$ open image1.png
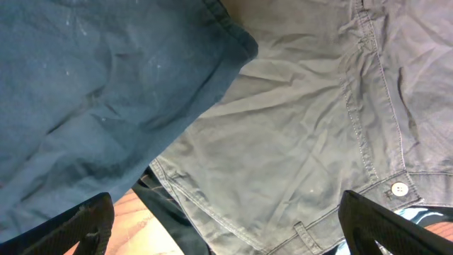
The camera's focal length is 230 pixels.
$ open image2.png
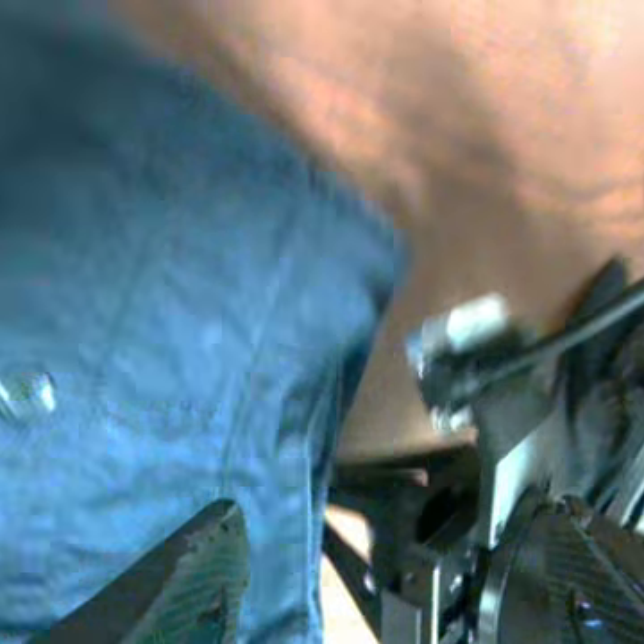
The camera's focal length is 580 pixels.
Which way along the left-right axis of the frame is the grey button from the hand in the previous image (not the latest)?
right
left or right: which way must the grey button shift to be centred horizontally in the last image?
right
